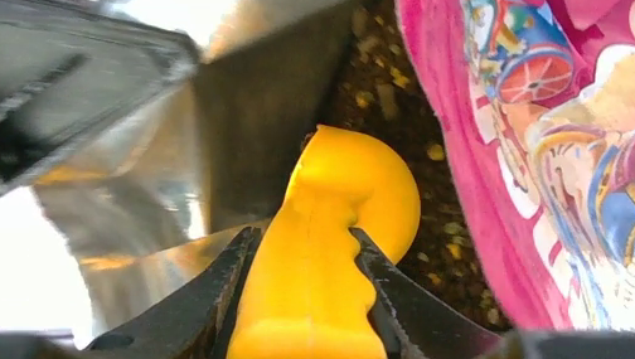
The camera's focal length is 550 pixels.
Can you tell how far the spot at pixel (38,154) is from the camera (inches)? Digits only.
7.3
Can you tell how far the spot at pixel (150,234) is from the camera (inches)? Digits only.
8.6
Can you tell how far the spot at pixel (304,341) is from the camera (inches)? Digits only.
2.9
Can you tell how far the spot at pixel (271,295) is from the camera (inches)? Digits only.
3.5
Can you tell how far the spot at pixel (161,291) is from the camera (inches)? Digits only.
8.0
